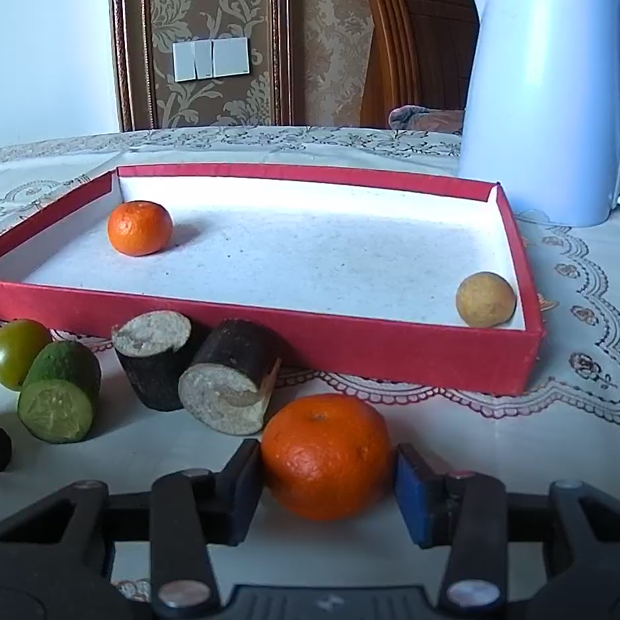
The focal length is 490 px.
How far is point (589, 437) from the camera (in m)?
0.177
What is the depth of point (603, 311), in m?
0.256
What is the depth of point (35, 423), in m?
0.170
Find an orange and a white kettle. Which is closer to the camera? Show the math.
Orange: at (327, 447), depth: about 12.6 cm
White kettle: at (547, 110), depth: about 33.5 cm
Comparison: 12.6 < 33.5
Closer: orange
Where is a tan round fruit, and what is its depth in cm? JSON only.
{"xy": [484, 301], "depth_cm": 22.4}
